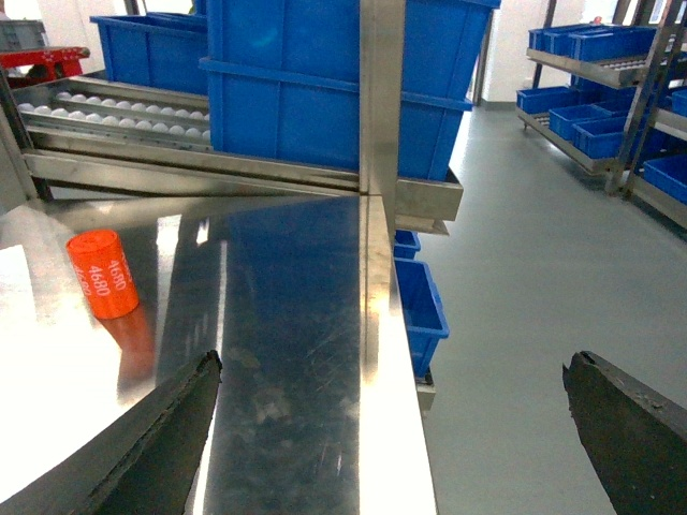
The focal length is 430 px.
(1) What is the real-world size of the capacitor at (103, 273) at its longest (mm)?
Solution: Measured end to end, the capacitor at (103, 273) is approximately 94 mm.
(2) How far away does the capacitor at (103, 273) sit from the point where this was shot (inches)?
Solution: Relative to the camera, the capacitor at (103, 273) sits at a depth of 16.7 in.
